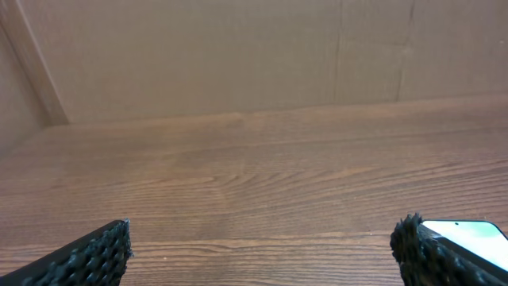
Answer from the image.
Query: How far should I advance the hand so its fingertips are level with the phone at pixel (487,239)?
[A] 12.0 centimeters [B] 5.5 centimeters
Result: A
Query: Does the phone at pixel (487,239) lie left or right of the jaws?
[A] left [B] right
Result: B
